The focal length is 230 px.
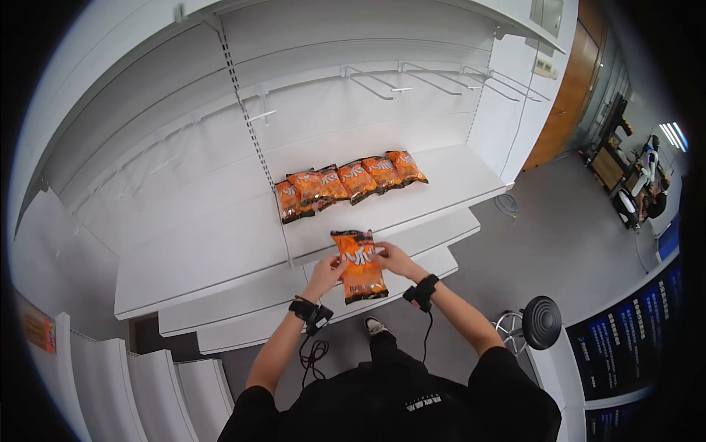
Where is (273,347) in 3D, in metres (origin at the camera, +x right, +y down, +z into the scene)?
(-0.141, 0.215, 0.351)

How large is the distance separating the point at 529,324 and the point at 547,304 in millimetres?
155

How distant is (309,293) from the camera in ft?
1.438

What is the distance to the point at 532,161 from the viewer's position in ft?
5.096

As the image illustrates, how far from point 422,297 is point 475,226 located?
27.83 inches

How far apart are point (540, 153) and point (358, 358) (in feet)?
7.380

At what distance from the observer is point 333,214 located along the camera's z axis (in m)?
0.706

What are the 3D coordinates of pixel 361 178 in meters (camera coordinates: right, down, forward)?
(0.032, -0.157, 0.714)

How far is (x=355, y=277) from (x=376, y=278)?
0.164 ft

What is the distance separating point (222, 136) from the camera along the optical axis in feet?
1.704

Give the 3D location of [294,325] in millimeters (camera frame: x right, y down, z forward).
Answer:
(-106, 183, 388)

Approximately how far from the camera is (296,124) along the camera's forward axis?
616mm

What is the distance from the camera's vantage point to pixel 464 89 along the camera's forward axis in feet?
2.114

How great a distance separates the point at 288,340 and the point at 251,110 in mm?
559

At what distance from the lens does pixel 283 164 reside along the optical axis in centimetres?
70.1

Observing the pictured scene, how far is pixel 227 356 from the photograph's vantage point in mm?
1105

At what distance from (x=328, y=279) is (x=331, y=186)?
1.139 feet

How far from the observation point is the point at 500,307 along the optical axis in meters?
1.187
